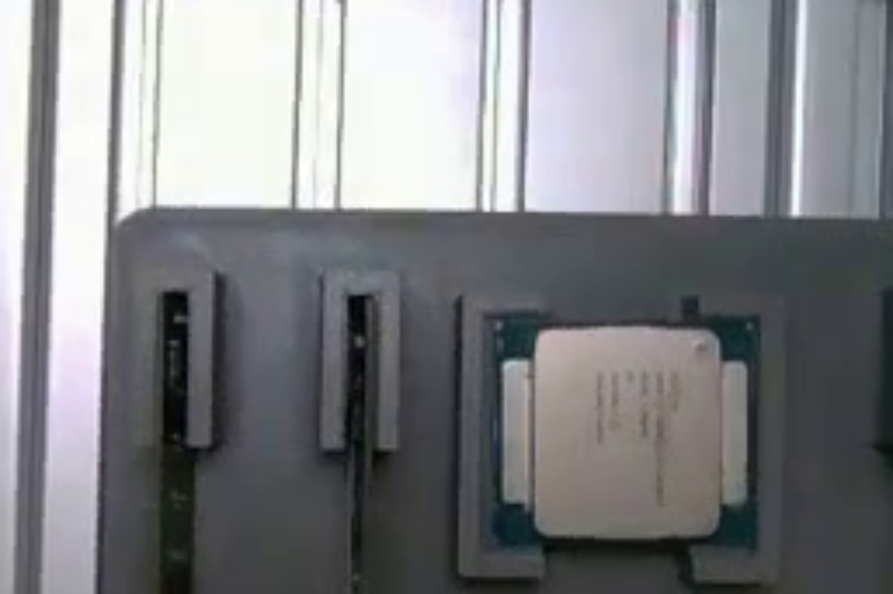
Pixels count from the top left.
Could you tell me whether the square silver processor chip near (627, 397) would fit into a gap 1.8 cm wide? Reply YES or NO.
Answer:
NO.
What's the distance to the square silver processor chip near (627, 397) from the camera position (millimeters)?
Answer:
Estimated at 269 mm.
